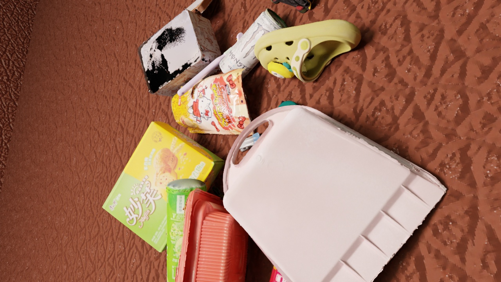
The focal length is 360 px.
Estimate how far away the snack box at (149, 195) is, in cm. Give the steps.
Edge pixels: (191, 138), (130, 230)
Real span across the line of sight ≈ 22.0 cm
Apparent span = sqrt((191 - 130)^2 + (230 - 138)^2) = 110 px
Distance from the camera = focal length * real span / apparent span = 360 * 22.0 / 110 = 72.0 cm
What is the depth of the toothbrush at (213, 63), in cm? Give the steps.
Edge pixels: (178, 95), (243, 34)
Real span across the line of sight ≈ 18.4 cm
Apparent span = sqrt((243 - 178)^2 + (95 - 34)^2) = 89 px
Distance from the camera = focal length * real span / apparent span = 360 * 18.4 / 89 = 74.4 cm
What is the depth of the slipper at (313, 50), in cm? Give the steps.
Edge pixels: (254, 54), (361, 34)
Real span across the line of sight ≈ 17.7 cm
Apparent span = sqrt((361 - 254)^2 + (54 - 34)^2) = 109 px
Distance from the camera = focal length * real span / apparent span = 360 * 17.7 / 109 = 58.5 cm
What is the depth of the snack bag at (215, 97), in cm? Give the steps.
Edge pixels: (171, 102), (246, 102)
Real span across the line of sight ≈ 15.5 cm
Apparent span = 246 - 171 = 75 px
Distance from the camera = focal length * real span / apparent span = 360 * 15.5 / 75 = 74.4 cm
